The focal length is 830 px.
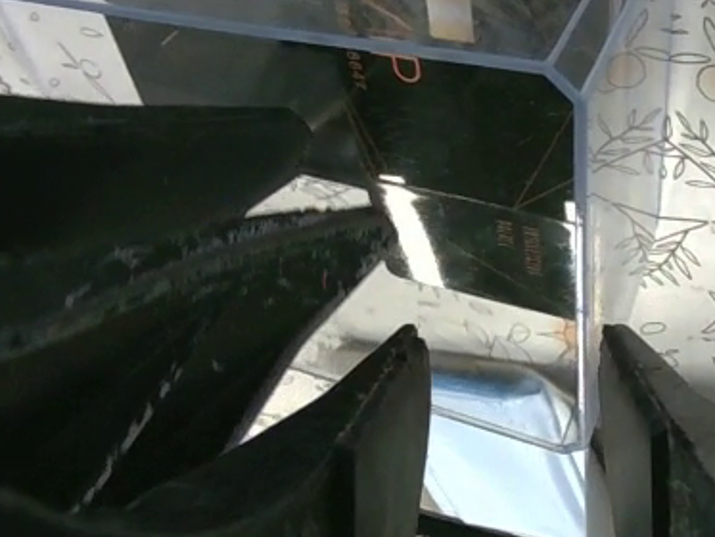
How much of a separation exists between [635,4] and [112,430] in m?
0.106

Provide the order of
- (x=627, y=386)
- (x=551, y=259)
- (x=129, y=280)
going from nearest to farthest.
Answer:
(x=627, y=386)
(x=129, y=280)
(x=551, y=259)

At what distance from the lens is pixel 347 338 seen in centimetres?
30.5

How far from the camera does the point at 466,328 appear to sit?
0.266 metres

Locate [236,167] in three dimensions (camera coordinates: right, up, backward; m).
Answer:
(-0.024, 0.021, -0.176)

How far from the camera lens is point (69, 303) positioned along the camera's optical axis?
0.393 ft

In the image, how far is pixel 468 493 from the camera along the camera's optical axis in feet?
1.100

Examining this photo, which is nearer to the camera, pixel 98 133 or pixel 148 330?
pixel 148 330

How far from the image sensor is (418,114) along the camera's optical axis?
16.2 centimetres

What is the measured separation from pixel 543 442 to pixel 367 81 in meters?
0.160

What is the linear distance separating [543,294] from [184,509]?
123 mm

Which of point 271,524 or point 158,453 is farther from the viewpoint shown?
point 158,453

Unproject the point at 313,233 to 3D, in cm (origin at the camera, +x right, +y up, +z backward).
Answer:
(-0.7, 0.6, -14.7)

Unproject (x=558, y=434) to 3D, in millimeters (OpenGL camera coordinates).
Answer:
(67, -55, -269)

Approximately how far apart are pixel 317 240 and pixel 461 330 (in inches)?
5.11

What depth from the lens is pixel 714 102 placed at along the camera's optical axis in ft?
0.530

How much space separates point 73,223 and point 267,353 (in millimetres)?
44

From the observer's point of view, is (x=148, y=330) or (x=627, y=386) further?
(x=148, y=330)

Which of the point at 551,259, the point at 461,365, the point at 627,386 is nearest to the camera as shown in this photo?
the point at 627,386

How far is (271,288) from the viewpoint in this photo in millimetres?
146

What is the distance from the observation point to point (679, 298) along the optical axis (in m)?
0.208

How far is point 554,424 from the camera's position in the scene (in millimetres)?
266

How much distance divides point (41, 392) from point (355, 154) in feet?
0.267
